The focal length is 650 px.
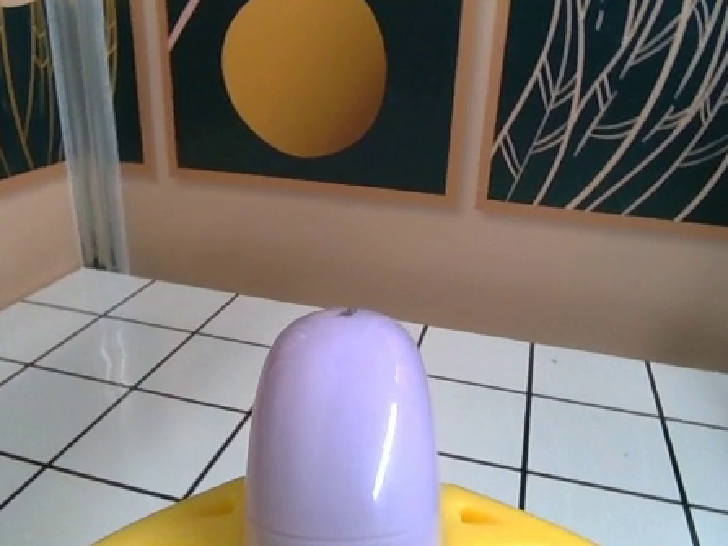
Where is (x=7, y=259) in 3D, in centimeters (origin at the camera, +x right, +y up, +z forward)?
(-37.1, 1.4, 65.3)

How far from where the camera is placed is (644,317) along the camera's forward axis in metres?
0.65

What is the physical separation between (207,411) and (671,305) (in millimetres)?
451

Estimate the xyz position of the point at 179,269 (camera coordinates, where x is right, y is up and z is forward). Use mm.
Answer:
(-223, 4, 773)

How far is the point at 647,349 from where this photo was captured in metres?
0.65

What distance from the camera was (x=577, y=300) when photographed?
657mm

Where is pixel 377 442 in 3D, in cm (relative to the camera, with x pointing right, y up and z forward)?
(0.1, -1.6, 6.2)

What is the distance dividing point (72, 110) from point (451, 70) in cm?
41.9

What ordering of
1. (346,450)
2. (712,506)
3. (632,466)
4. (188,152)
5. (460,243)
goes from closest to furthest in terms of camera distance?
1. (346,450)
2. (712,506)
3. (632,466)
4. (460,243)
5. (188,152)

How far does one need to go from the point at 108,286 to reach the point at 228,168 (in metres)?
0.18

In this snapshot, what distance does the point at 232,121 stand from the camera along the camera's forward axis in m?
0.69

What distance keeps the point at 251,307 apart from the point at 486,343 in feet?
0.76

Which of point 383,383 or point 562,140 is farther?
point 562,140

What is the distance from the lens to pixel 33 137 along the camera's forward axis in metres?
0.67

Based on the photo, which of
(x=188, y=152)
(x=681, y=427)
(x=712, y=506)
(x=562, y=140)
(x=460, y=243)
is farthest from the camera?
(x=188, y=152)

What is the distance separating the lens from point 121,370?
52.4cm

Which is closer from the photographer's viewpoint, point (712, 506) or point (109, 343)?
point (712, 506)

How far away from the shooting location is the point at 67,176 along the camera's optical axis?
72.6cm

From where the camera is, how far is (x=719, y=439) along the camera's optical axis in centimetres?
47.8

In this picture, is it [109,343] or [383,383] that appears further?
[109,343]

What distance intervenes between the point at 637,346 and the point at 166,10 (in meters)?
0.60

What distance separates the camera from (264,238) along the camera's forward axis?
2.397ft

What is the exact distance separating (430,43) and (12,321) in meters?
0.47
